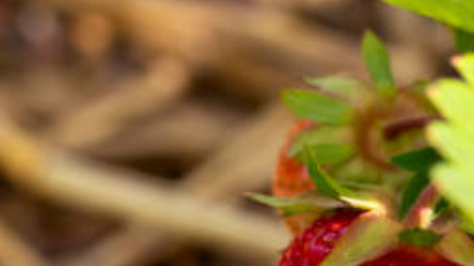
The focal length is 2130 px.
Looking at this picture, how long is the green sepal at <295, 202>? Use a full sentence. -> The overall length of the green sepal at <295, 202> works out to 0.014 meters.
